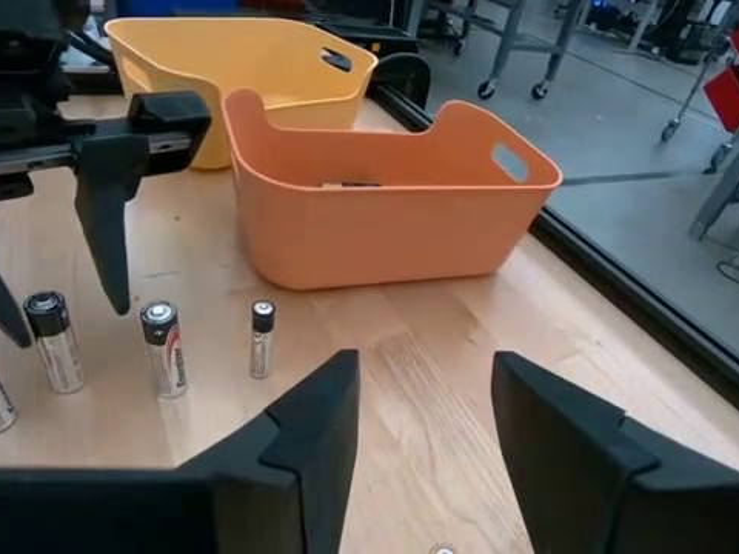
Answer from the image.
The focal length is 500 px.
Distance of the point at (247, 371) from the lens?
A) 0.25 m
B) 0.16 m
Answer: A)
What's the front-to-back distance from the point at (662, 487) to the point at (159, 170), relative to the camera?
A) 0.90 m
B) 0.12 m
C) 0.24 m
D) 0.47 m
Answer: C)
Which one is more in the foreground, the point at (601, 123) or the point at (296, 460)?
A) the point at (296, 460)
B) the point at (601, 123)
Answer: A)
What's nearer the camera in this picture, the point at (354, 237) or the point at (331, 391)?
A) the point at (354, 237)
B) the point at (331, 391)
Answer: B)
